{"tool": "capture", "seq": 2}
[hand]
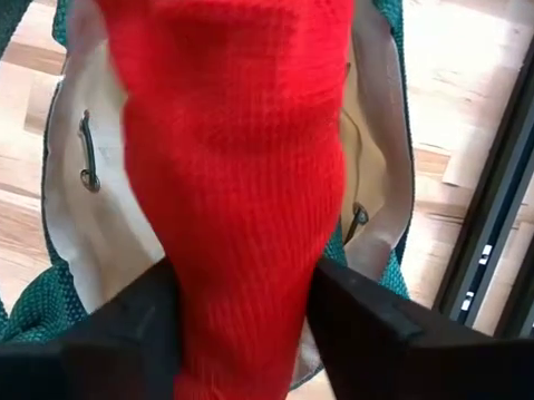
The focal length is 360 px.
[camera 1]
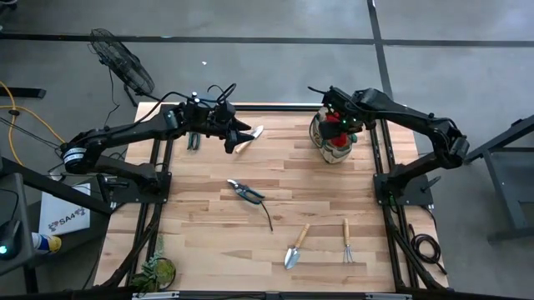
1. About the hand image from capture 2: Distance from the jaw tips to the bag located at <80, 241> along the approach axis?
1.4cm
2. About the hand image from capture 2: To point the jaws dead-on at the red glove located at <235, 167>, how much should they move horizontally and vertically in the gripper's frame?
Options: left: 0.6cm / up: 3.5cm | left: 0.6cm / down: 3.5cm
left: 0.6cm / up: 3.5cm
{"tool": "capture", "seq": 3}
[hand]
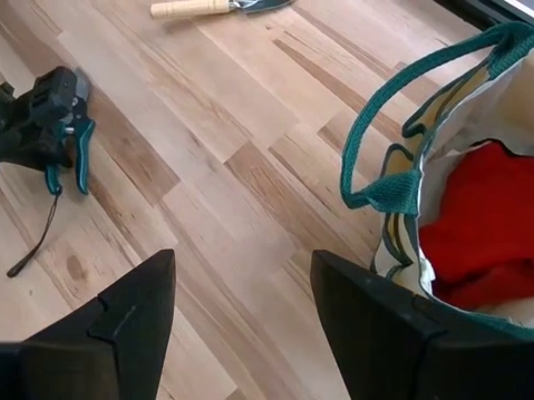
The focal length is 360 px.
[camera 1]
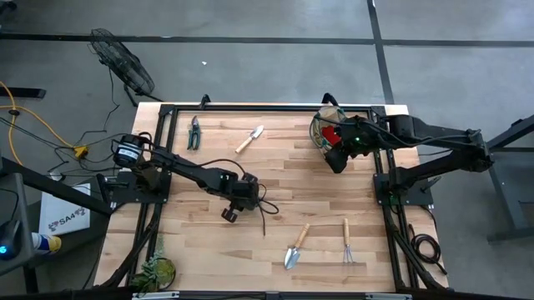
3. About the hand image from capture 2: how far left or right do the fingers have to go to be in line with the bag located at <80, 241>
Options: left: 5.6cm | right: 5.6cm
left: 5.6cm
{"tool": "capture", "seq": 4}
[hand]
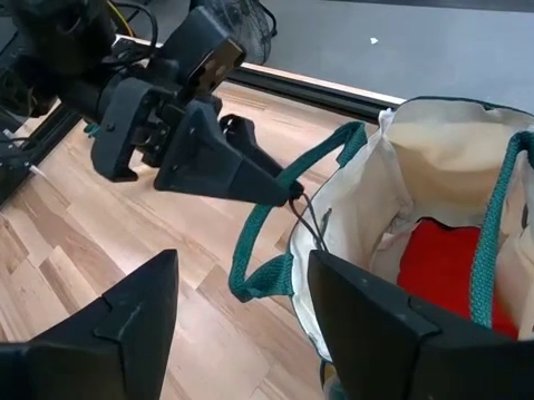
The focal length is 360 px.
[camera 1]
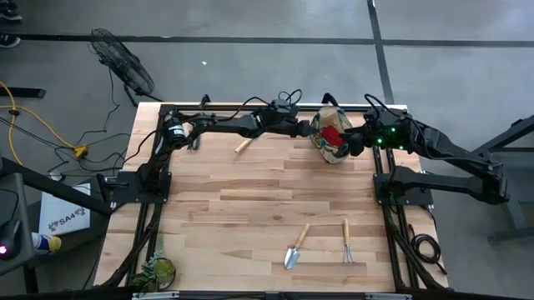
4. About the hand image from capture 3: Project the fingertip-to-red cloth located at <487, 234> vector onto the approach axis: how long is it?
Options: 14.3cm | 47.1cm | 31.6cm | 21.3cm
14.3cm
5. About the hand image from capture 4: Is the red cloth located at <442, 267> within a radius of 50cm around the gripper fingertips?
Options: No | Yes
Yes
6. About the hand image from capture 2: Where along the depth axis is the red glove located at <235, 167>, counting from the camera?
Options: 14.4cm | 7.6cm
7.6cm
